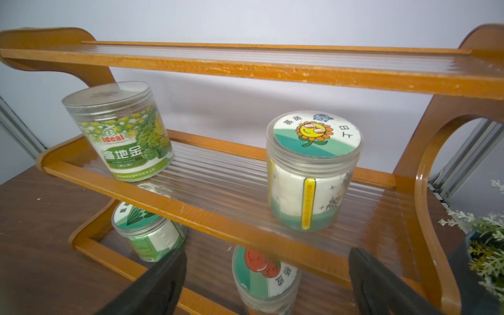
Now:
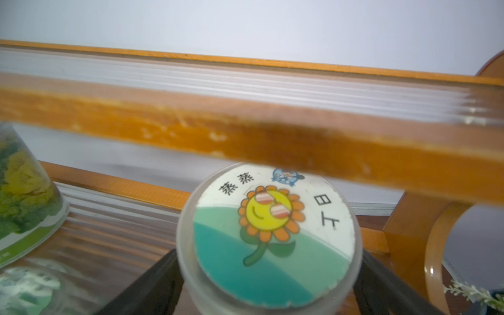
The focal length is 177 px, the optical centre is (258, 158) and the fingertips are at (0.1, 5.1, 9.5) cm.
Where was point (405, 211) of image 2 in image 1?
[408, 152]
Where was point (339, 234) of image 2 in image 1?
[352, 139]
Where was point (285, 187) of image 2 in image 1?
[322, 122]
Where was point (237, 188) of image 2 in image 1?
[293, 122]
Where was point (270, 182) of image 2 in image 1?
[312, 120]
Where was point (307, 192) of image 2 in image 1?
[335, 124]
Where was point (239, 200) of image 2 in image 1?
[295, 126]
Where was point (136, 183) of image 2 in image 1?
[210, 139]
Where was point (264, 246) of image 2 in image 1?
[311, 142]
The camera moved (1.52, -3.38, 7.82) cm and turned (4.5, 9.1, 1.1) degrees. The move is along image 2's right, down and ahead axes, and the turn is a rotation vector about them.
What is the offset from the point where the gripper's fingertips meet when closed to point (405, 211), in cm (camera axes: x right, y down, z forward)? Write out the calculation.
In image 1: (408, 152)
Lens distortion: small
With the camera's turn undone = (408, 152) rotated by (-4.5, -9.1, -1.1) degrees = (365, 164)
Disparity in y = 164 - 211 = -47 px
Pixels from centre = 164 - 158 = 6 px
Depth = (focal length · move down - pixels from centre · move ahead) / disparity = (177 · (-3.38) - 6 · 7.82) / (-47) = (-598.26 - 46.92) / (-47) = -645.18 / (-47) = 13.7 cm
Right of the camera ≈ 11.4 cm
Down from the camera ≈ 3.8 cm
From the fingertips = (right, down, depth) - fingertips = (11.4, 3.8, 13.7) - (0.1, 5.1, 9.5) = (11.3, -1.3, 4.2) cm
Between the fingers? no
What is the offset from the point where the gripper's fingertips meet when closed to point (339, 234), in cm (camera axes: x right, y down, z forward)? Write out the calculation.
In image 1: (352, 139)
Lens distortion: small, but non-square pixels can throw off triangulation
Depth by eye ≈ 7.6 cm
Right of the camera ≈ 3.5 cm
Down from the camera ≈ 3.0 cm
From the fingertips = (right, down, depth) - fingertips = (3.5, 3.0, 7.6) - (0.1, 5.1, 9.5) = (3.4, -2.1, -1.9) cm
Between the fingers? no
